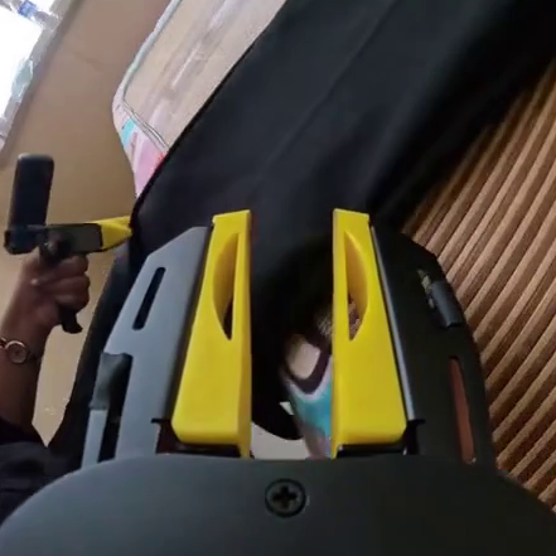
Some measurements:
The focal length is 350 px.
Out of the surface at [203, 242] and the surface at [428, 334], closest to the camera is the surface at [428, 334].
Measured in 3D, the distance from the surface at [555, 192] to the surface at [428, 334] is 12.3 cm.
The camera is separated from the surface at [555, 192] by 13.3 cm.
The surface at [551, 178] sits 13.5 cm from the camera.
The distance from the camera to the surface at [127, 179] comes out to 166.7 cm.
Out of the surface at [197, 422] and the surface at [502, 73], closest to the camera is the surface at [197, 422].
